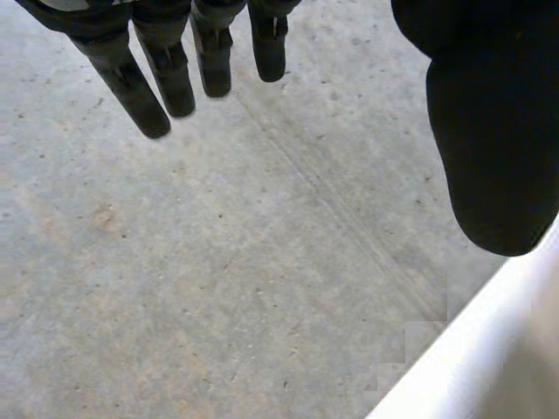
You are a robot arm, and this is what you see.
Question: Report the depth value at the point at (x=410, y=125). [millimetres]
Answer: 531mm

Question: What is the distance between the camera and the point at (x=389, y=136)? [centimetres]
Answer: 52cm

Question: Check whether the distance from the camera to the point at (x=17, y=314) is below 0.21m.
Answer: Nope

